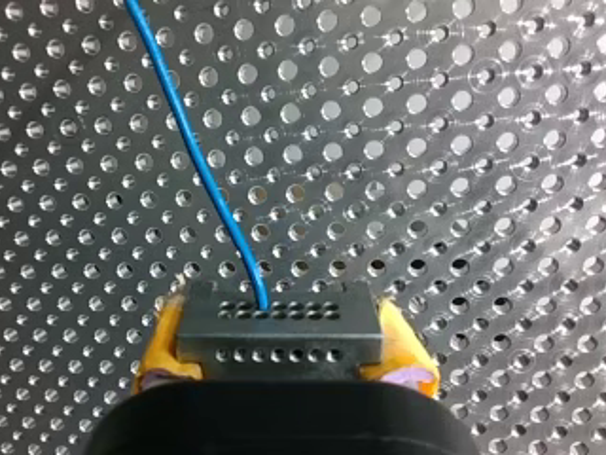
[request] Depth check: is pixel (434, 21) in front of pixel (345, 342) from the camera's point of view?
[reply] No.
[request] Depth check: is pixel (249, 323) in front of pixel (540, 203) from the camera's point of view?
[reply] Yes.
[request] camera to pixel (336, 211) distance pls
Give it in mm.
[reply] 291mm.
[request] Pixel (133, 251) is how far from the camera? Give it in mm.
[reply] 312mm.
